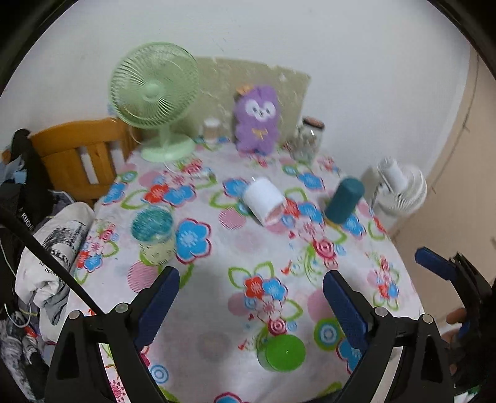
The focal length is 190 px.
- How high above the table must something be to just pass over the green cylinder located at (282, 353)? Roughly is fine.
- Its top is 2 in up.
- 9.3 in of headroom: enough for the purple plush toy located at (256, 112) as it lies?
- Yes.
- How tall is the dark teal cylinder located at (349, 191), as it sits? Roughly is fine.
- Its top is 4 in up.
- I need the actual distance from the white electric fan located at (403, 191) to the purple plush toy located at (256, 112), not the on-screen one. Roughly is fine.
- About 28 in.
